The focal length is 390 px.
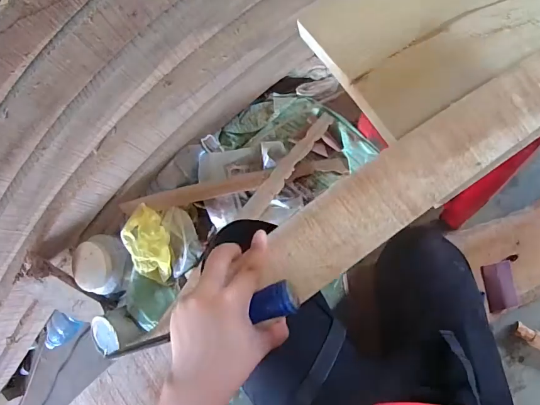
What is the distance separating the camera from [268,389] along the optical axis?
1.691ft

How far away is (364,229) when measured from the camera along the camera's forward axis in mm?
341

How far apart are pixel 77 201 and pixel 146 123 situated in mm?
205

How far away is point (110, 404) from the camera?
1.211 ft

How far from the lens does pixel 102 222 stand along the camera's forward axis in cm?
84.8

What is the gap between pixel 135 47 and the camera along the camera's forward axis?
59.1cm

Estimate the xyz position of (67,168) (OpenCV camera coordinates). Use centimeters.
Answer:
(-40.3, -7.8, 68.3)

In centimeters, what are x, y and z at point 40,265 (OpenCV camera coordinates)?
(-48.0, 10.5, 68.7)

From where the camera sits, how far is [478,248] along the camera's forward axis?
735 millimetres

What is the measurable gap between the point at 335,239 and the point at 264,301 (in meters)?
0.09

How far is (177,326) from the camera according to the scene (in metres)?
0.30

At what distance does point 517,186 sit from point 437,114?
565 mm

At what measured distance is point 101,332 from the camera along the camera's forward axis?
2.638 feet

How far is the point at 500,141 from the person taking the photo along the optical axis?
0.33 metres

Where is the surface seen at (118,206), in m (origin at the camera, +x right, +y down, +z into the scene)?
(-0.353, 0.000, 0.850)

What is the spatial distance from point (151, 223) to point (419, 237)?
20.61 inches
